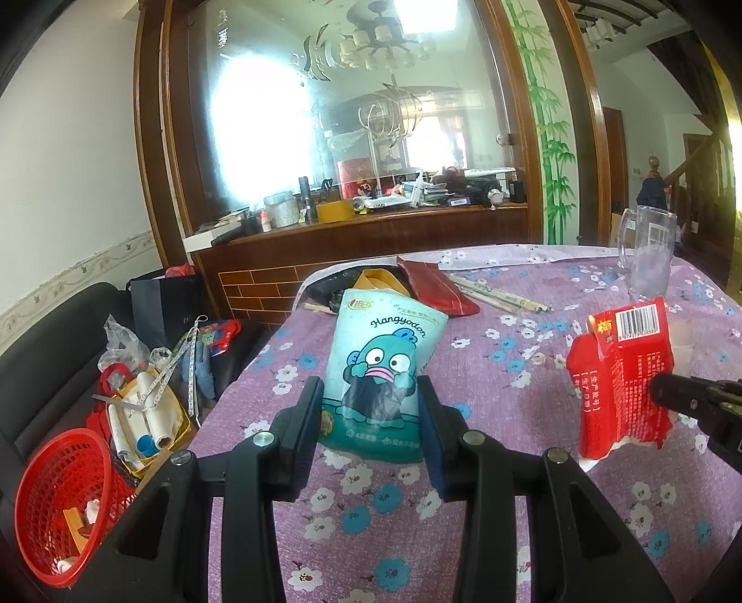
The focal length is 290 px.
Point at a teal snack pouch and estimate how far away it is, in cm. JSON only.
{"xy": [387, 336], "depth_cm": 12.0}
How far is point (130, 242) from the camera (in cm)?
105.4
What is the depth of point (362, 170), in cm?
84.0
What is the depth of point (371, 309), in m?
0.129
